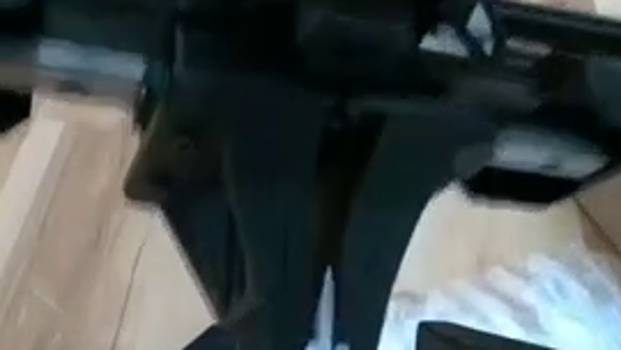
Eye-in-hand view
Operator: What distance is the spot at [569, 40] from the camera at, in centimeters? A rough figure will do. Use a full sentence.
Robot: In this image, the depth of the spot at [569, 40] is roughly 51 centimeters.
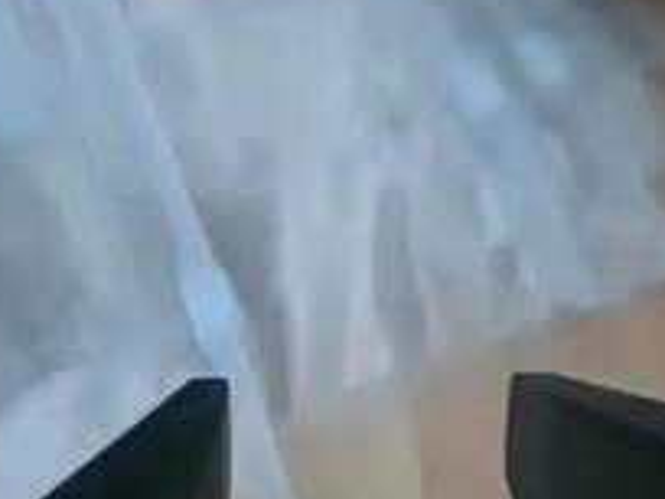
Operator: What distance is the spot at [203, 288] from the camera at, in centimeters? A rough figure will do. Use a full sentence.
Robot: In this image, the depth of the spot at [203, 288] is roughly 21 centimeters.
